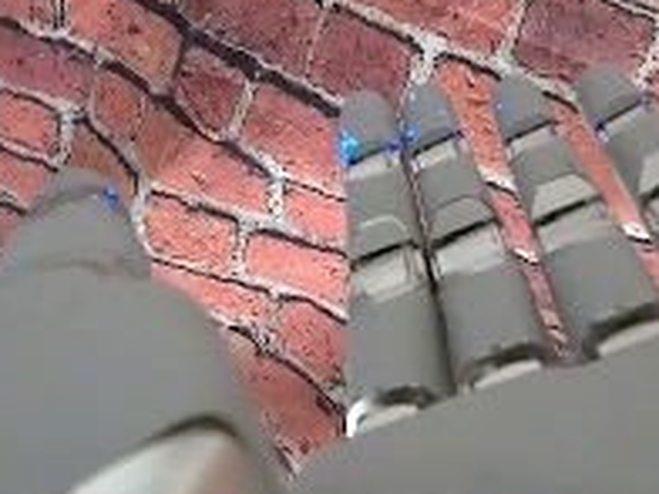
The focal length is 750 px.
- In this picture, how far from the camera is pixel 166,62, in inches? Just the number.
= 27.8
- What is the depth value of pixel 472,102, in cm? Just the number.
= 52.0
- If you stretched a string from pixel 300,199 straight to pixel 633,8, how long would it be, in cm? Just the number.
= 29.7
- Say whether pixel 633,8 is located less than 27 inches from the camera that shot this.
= yes
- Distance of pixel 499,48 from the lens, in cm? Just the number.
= 50.6
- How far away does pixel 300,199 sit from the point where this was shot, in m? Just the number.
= 0.630
